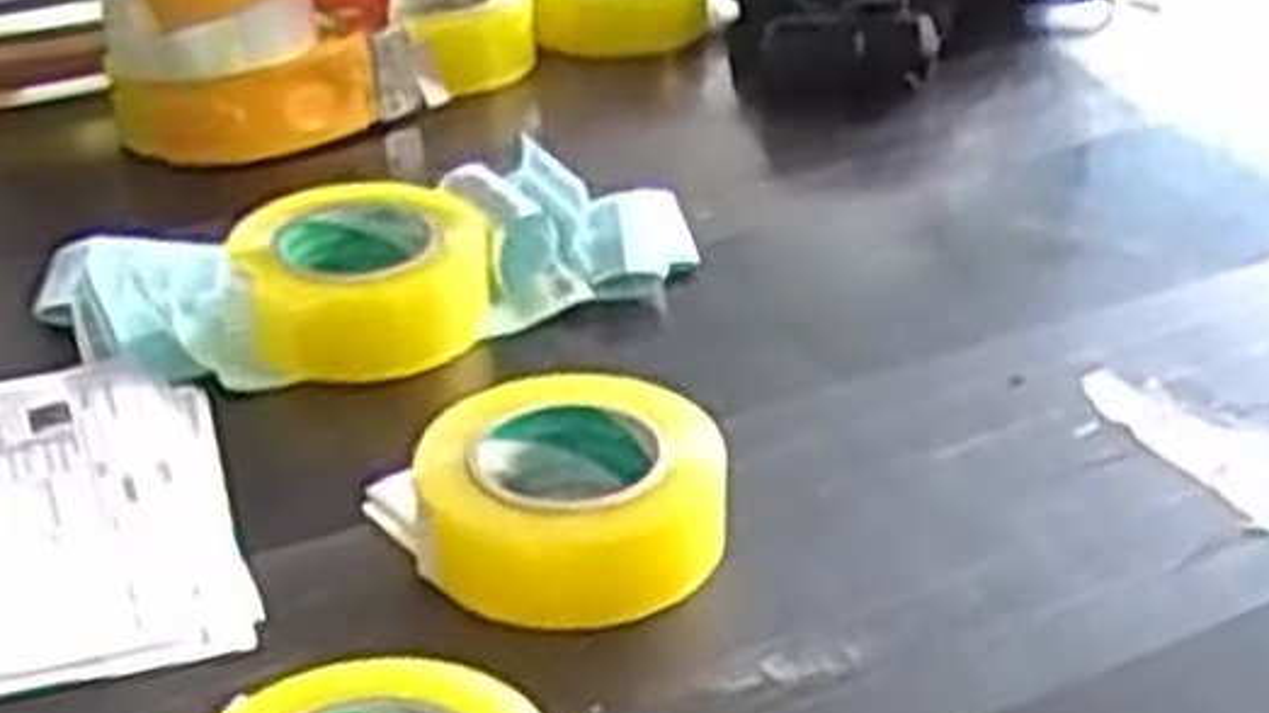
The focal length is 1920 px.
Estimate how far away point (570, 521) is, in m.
0.787
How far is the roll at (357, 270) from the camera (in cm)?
96.7
